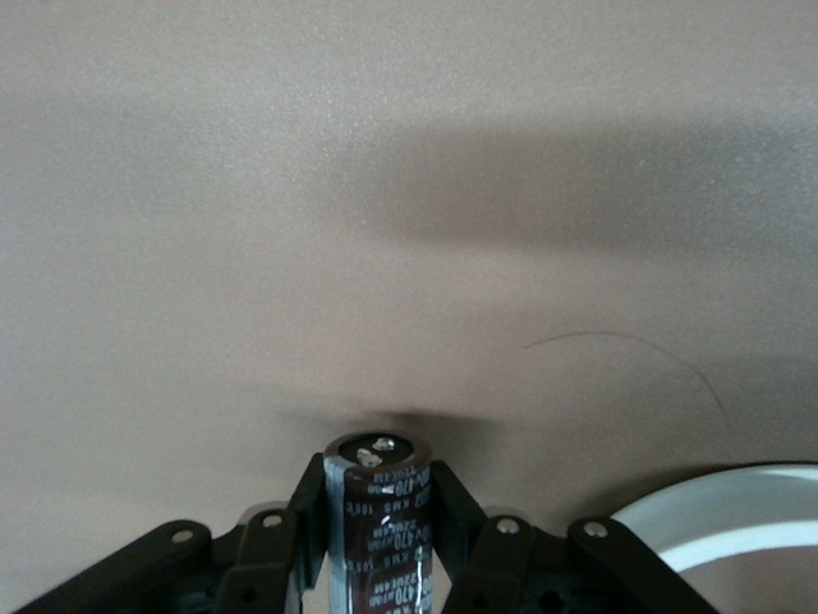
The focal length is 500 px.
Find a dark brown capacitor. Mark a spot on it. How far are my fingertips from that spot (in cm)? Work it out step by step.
Where the fingertips would meet: at (381, 500), depth ≈ 16.4 cm
Dark brown capacitor: at (380, 512), depth ≈ 12.5 cm
Ahead = object depth − fingertip depth = 12.5 − 16.4 = -3.9 cm
Right of the fingertips ≈ 0.2 cm
Down from the fingertips ≈ -1.2 cm
Distance = √(ahead² + right² + down²) = √((-3.9)² + 0.2² + (-1.2)²) = 4.1 cm
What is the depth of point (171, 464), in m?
0.184
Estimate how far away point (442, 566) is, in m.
0.094
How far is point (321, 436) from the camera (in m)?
0.170
